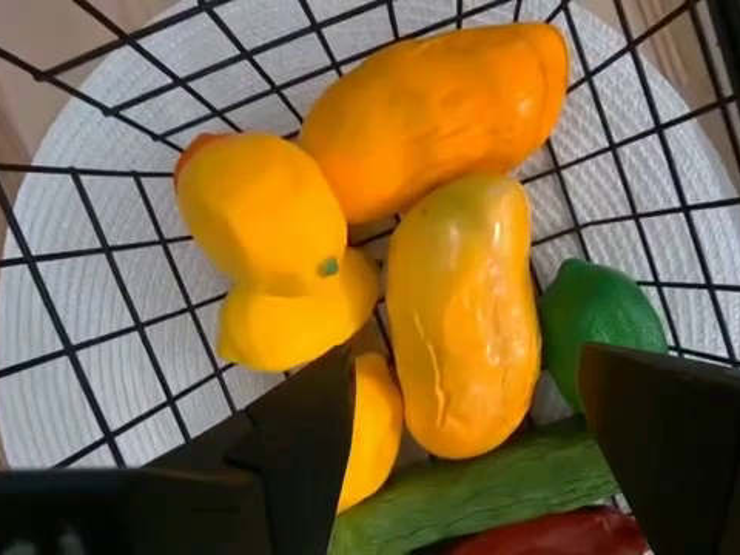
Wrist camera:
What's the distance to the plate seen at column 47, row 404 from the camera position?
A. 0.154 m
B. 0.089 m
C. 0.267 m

C.

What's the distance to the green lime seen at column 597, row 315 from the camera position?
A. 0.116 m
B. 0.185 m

B.

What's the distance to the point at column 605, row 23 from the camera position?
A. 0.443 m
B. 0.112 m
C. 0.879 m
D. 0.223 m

D.

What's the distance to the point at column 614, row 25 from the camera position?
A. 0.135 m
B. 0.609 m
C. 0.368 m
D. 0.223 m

D.

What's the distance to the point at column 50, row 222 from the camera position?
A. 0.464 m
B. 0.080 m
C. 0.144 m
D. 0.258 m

D.

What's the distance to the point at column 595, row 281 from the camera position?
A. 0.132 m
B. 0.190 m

B.

